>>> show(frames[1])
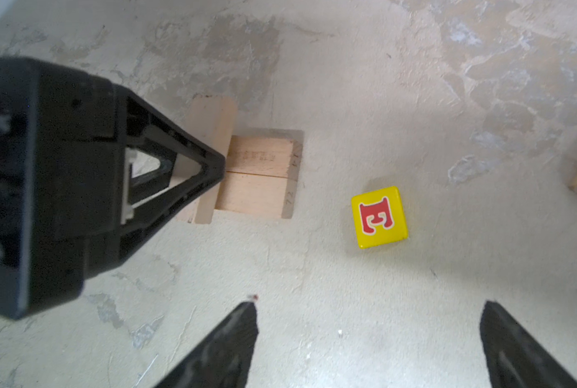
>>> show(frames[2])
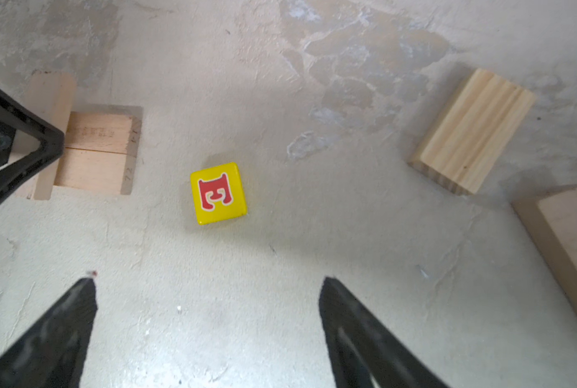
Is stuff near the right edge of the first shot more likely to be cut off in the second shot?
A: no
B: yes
A
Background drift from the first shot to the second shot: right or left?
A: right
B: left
B
